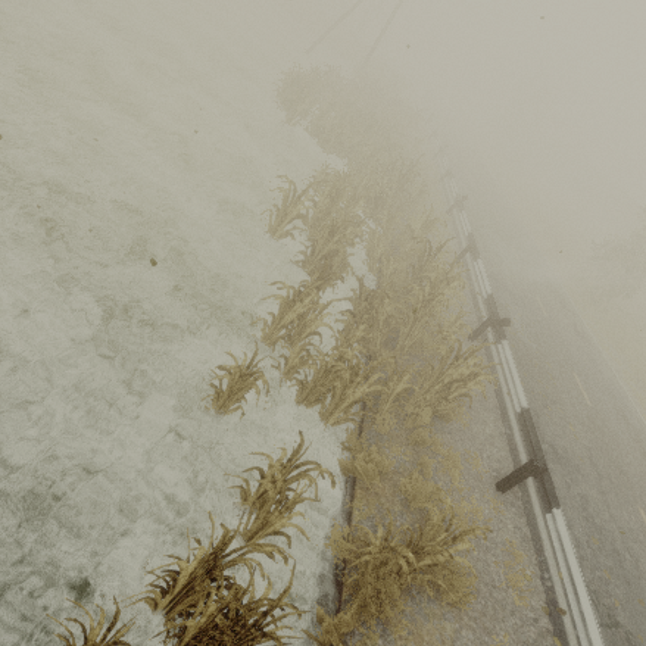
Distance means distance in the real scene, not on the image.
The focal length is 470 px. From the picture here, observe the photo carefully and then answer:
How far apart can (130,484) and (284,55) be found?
29.8 metres

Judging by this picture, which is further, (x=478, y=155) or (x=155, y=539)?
(x=478, y=155)

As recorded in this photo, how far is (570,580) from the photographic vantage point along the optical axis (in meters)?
6.83

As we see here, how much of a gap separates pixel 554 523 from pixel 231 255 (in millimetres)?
7975

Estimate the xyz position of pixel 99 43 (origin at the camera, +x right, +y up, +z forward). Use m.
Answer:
(-6.84, 8.54, 14.48)

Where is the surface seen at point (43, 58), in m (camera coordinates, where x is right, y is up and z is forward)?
(-7.00, 6.63, 11.87)

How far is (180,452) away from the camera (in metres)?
6.23

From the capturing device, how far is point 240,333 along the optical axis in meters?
8.68

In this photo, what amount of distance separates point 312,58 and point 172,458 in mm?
34735

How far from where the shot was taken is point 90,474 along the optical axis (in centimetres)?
539

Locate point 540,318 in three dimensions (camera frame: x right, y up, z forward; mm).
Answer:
(8039, 166, 17357)

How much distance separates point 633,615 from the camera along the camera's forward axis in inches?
312

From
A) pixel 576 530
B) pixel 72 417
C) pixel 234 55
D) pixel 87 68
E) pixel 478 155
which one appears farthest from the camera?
pixel 478 155

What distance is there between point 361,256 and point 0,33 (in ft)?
34.7

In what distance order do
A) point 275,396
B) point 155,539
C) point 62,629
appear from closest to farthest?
point 62,629 < point 155,539 < point 275,396

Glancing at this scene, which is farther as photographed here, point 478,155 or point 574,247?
point 478,155

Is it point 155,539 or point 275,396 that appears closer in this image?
point 155,539

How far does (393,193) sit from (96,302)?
11.0m

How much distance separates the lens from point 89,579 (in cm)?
466

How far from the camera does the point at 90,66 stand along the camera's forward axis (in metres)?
13.0
